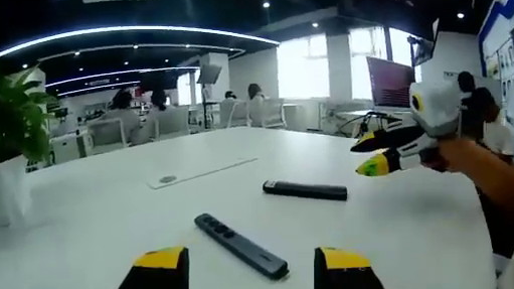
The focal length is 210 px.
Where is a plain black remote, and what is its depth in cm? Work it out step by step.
Position in the image: (305, 189)
Edge pixels: (262, 187), (348, 194)
Apparent size = √((348 − 262)² + (194 − 187)²) = 86 px
Real size ≈ 14.9 cm
Depth = focal length × real size ÷ apparent size = 210 × 14.9 ÷ 86 = 36.4 cm
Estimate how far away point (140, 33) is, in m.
3.883
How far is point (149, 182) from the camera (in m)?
0.453
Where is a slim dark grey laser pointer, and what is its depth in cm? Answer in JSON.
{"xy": [240, 246], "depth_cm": 22.0}
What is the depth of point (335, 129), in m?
4.436
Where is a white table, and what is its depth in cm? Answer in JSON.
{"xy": [93, 235], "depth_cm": 24.3}
